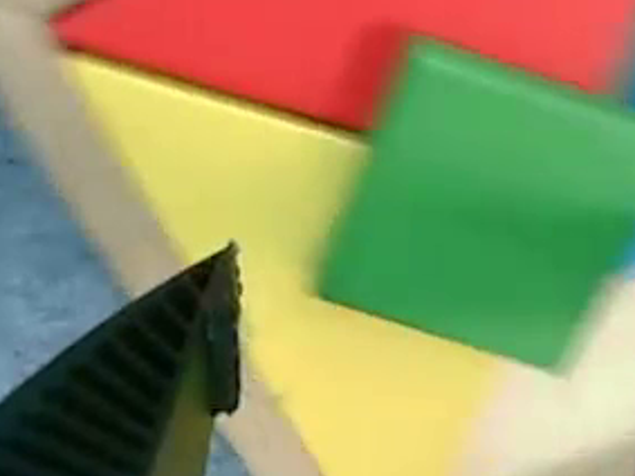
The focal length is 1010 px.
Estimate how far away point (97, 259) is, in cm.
14.5
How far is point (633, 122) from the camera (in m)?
0.116
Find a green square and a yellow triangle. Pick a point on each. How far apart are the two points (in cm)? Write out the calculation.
Green square: at (508, 187), depth ~ 11.9 cm
Yellow triangle: at (382, 398), depth ~ 14.1 cm
Gap across the image ~ 3.3 cm
Depth gap = 14.1 - 11.9 = 2.2 cm
Straight-line distance = sqrt(gap across the image**2 + depth gap**2) = sqrt(3.3**2 + 2.2**2) = 4.0 cm
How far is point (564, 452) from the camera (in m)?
0.153
